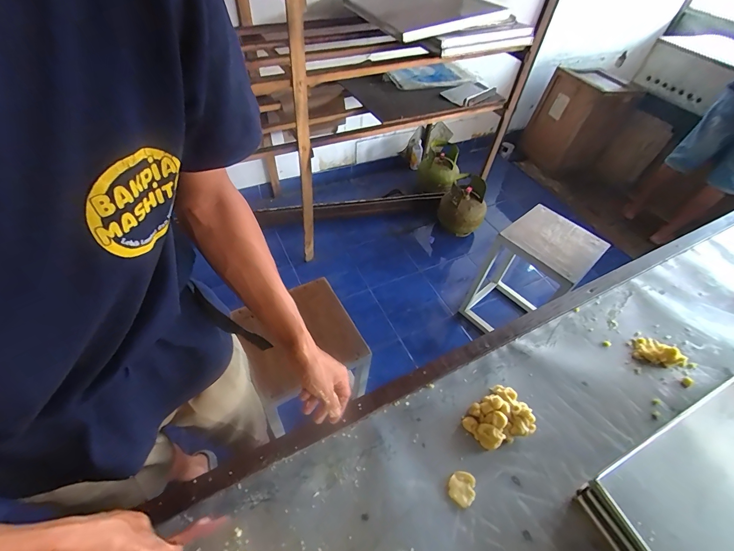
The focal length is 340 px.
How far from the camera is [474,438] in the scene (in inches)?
23.39

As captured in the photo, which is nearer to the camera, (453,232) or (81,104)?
(81,104)

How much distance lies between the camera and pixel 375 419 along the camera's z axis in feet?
1.980

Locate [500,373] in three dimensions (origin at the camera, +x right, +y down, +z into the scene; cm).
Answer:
(26.4, 19.4, 67.6)

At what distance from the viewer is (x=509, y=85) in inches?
61.89

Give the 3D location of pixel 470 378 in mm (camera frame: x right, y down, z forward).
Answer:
(201, 200, 660)

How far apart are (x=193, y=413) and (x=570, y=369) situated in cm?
70.1

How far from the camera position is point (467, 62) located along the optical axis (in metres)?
1.724

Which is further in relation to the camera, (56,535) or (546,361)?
(546,361)

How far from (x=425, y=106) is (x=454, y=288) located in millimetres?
933

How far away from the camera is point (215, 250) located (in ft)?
1.356

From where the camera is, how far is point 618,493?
50.6 centimetres

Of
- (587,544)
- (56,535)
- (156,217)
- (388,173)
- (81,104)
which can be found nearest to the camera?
(81,104)

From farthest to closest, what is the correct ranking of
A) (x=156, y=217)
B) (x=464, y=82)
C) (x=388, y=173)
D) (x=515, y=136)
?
(x=515, y=136) > (x=388, y=173) > (x=464, y=82) > (x=156, y=217)

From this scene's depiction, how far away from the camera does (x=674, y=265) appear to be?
873mm

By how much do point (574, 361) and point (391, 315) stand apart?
910 mm

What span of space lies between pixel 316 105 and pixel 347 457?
1598mm

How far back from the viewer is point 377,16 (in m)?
1.314

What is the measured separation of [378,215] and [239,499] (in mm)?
1579

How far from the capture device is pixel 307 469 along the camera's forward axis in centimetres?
55.0

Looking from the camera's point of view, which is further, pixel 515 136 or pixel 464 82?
pixel 515 136

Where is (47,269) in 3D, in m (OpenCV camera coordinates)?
(-0.200, -0.004, 0.214)

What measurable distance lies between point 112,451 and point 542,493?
2.017ft
